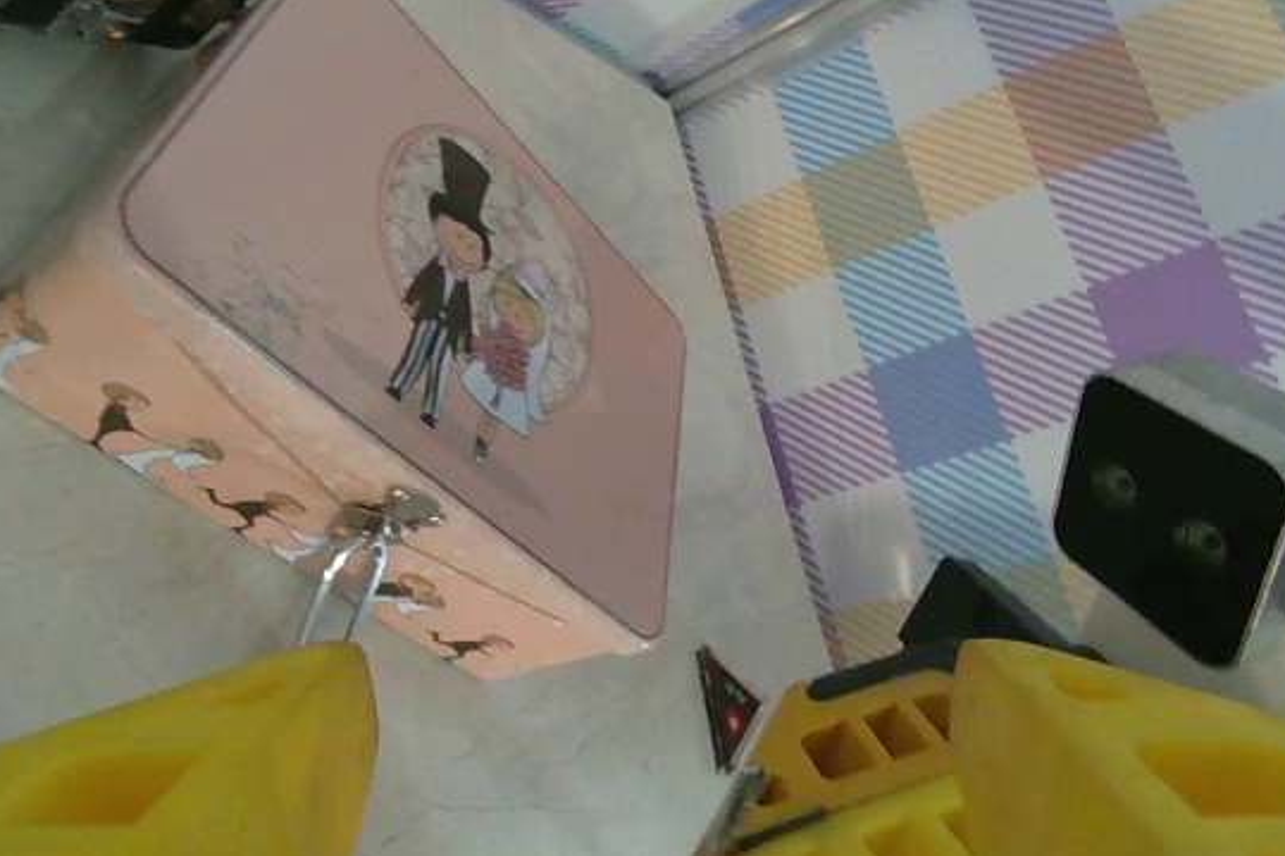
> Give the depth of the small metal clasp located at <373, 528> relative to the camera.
0.299 m
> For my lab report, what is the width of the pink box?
0.240 m
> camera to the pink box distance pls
0.279 m
